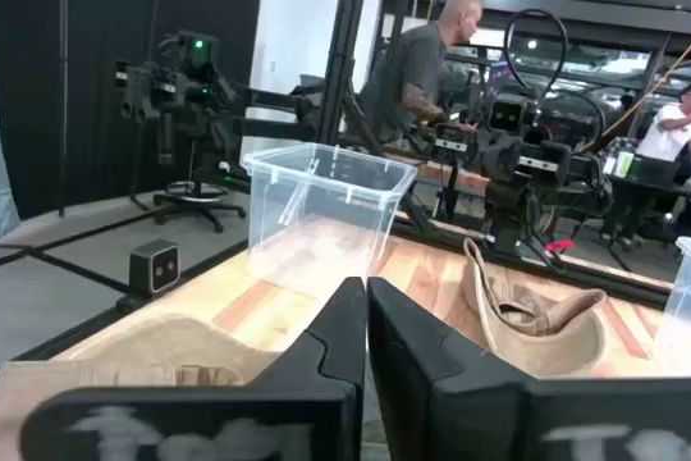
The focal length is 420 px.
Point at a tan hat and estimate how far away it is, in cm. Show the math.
Pixel: (544, 333)
Opposite edges: (463, 292), (604, 347)
Apparent size = √((604 - 463)² + (347 - 292)²) = 151 px
True size ≈ 17.4 cm
Depth = focal length × true size / apparent size = 420 × 17.4 / 151 = 48.4 cm
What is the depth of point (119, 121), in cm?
272.1
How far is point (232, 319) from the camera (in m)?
0.431
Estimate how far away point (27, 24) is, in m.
2.058
